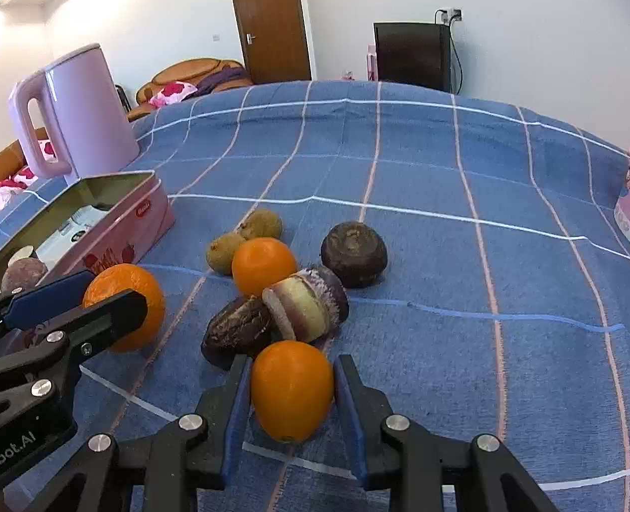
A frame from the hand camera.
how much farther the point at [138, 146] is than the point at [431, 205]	8 inches
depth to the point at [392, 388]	5 inches
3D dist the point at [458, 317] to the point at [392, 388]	2 inches
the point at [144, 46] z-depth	113 inches
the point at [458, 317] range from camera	6 inches
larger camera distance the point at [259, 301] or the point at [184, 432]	the point at [259, 301]
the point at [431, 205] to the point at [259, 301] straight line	6 inches
